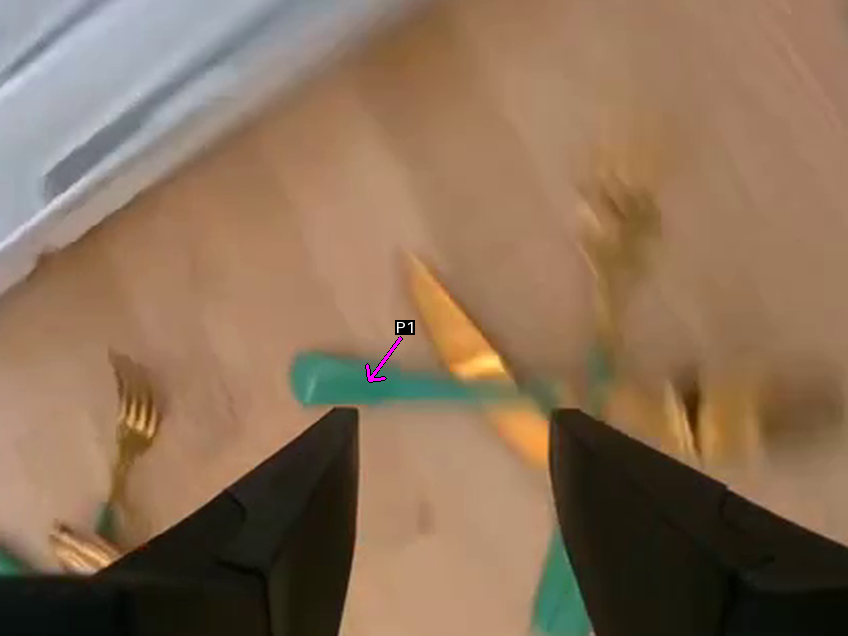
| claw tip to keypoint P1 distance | 15.4 centimeters |
